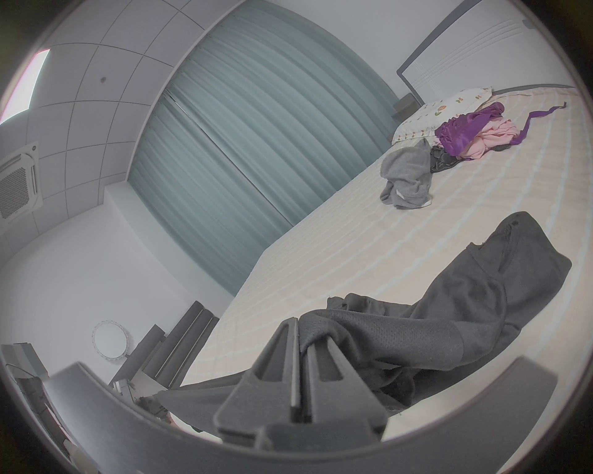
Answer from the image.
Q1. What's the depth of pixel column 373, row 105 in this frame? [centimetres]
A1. approx. 115.4 cm

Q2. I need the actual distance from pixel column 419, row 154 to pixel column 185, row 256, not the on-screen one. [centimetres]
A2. approx. 283.2 cm

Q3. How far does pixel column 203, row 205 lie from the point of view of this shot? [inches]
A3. approx. 72.0 in

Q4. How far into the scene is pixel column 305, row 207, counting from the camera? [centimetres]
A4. approx. 166.9 cm

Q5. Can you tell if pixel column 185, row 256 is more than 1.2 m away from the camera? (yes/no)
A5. yes

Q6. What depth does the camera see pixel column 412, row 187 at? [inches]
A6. approx. 13.2 in

